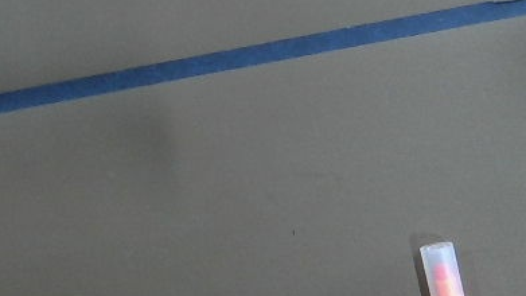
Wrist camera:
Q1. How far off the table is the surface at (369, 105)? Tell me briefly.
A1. It's 0.0 centimeters up.

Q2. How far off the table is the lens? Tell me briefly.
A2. It's 31.0 centimeters up.

